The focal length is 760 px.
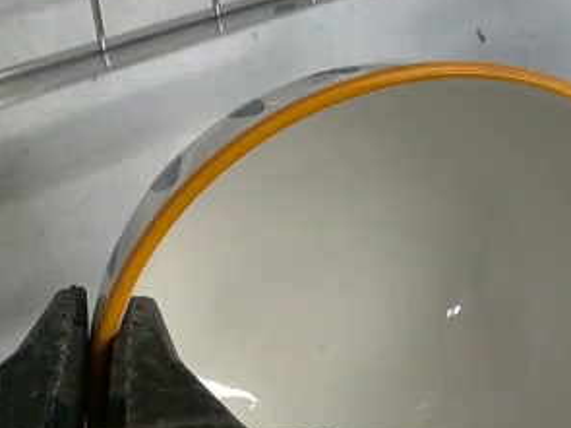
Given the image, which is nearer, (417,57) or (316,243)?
(316,243)

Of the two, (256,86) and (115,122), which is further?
(256,86)

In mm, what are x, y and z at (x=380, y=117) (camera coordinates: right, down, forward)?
(18, -19, 153)

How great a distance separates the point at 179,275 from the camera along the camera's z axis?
0.15 meters

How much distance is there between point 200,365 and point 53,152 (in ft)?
0.34

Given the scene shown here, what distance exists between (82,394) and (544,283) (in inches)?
4.15

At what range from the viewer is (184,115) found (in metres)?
0.27

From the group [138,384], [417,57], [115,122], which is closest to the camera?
[138,384]

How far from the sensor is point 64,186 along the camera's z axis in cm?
23.5

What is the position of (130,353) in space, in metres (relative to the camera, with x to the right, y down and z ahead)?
(-0.022, 0.020, 0.107)

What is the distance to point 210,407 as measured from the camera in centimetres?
8.9

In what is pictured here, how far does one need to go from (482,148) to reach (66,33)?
0.13 meters

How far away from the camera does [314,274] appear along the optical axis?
16.8 centimetres

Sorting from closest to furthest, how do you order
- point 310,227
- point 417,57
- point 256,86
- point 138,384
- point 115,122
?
point 138,384
point 310,227
point 115,122
point 256,86
point 417,57

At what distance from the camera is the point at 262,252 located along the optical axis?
161mm

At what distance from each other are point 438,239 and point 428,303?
1.5 centimetres

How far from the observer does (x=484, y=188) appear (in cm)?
16.4

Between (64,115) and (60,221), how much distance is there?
34mm

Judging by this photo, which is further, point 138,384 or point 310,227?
point 310,227

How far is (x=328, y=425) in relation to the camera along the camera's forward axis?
0.17 metres

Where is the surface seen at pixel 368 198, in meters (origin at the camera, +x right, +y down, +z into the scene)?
(0.017, -0.003, 0.165)

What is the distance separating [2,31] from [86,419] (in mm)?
143

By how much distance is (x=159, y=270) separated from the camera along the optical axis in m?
0.15
